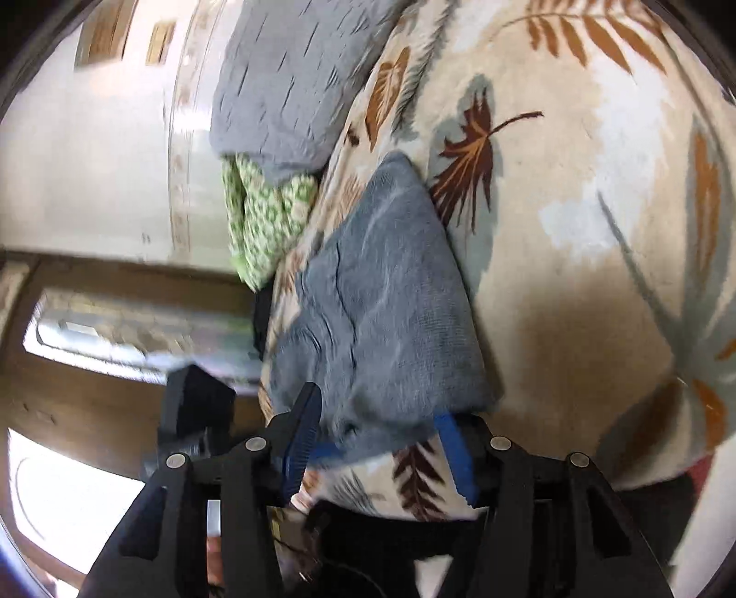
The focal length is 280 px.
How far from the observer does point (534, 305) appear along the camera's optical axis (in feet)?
0.331

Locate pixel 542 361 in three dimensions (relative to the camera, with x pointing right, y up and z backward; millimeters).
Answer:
(66, -18, -96)

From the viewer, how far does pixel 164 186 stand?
855 mm

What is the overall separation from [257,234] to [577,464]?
0.782m

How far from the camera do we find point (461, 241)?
0.477 ft

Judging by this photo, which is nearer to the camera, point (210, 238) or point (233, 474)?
point (233, 474)

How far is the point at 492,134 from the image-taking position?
12.7 cm

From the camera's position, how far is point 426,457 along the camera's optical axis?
0.510 ft

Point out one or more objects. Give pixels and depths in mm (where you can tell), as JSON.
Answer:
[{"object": "folded jeans", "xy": [391, 294], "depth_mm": 154}, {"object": "green patterned cloth", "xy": [262, 216], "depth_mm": 635}, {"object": "grey quilted pillow", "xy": [294, 73]}]

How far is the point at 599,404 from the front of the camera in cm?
7.3

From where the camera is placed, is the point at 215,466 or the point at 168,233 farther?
the point at 168,233

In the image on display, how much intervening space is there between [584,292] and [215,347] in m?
1.249

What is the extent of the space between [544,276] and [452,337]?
4.7 centimetres

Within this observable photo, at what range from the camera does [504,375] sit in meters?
0.112

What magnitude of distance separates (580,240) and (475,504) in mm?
97

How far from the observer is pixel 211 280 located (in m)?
1.191

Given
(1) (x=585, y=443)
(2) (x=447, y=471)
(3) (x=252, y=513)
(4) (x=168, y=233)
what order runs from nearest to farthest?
1. (3) (x=252, y=513)
2. (1) (x=585, y=443)
3. (2) (x=447, y=471)
4. (4) (x=168, y=233)

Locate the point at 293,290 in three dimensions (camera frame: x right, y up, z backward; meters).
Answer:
(-0.183, 0.058, -0.635)
